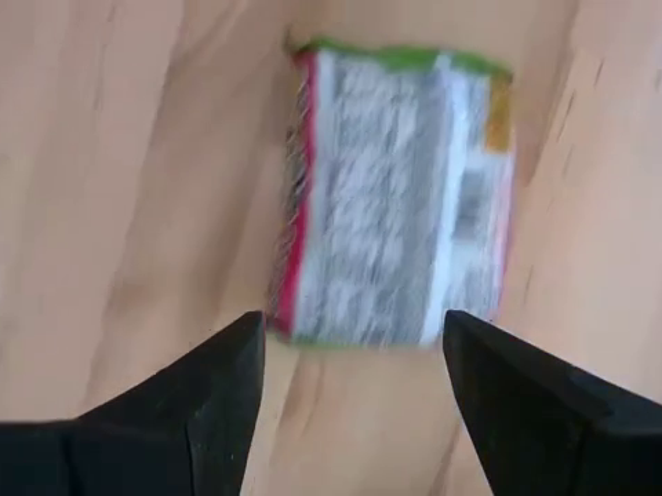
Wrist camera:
| pixel (18, 229) camera depth | 18.9 centimetres |
| pixel (170, 345) distance to camera | 20.3 centimetres |
| depth offset pixel (268, 115) relative to pixel (395, 199) | 2.9 centimetres |
| distance pixel (625, 245) to pixel (268, 115) | 19.8 centimetres |
| sensor-to-pixel (349, 101) distance | 17.3 centimetres |
| pixel (359, 70) range from camera | 17.4 centimetres |
| pixel (625, 245) depth value | 24.1 centimetres |
